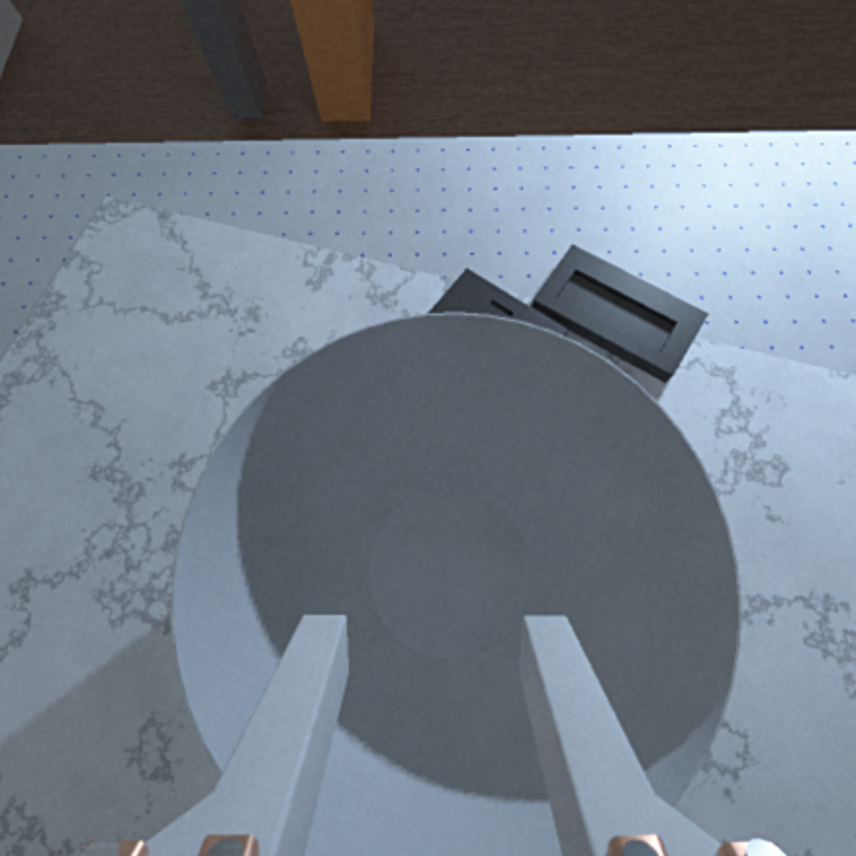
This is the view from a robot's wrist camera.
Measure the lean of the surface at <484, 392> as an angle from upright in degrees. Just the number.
27
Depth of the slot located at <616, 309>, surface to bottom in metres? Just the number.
0.005
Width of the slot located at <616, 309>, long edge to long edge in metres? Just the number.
0.027
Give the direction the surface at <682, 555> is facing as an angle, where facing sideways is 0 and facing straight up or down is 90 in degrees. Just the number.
12
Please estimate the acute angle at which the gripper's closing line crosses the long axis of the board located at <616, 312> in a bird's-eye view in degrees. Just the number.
34
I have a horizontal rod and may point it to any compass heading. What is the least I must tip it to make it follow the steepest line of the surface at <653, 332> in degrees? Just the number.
1
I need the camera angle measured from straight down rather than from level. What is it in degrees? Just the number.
19
